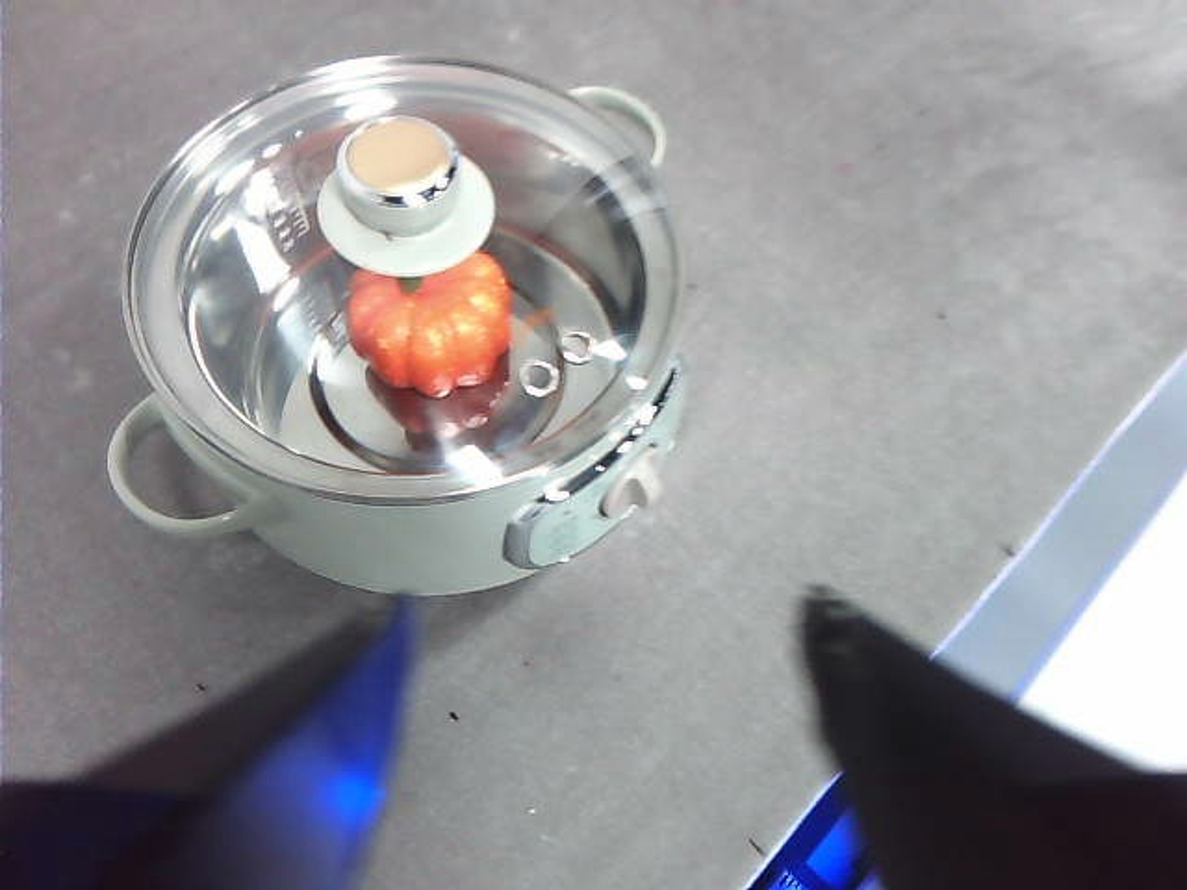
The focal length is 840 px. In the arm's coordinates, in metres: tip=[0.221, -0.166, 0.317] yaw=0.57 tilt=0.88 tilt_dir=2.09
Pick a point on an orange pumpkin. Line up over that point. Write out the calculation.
Orange pumpkin: pixel (429, 325)
Where the gripper would land: (577, 825)
Offset right in the picture ≈ -0.074 m
Offset up in the picture ≈ 0.208 m
Picture right, in the arm's axes = (cos(yaw), sin(yaw)) = (cos(0.57), sin(0.57)) = (0.842, 0.540)
Picture up, in the arm's axes = (-sin(yaw), cos(yaw)) = (-0.540, 0.842)
Move = offset right × picture right + offset up × picture up = -0.074 × (0.842, 0.540) + 0.208 × (-0.540, 0.842) = (-0.175, 0.135) m
New position = tip + move = (0.221, -0.166) + (-0.175, 0.135) = (0.046, -0.031) m
Distance to move = √((-0.175)² + 0.135²) = 0.221 m
Lined up before moving (within 0.02 m)? 0.221 ≥ 0.02, so no
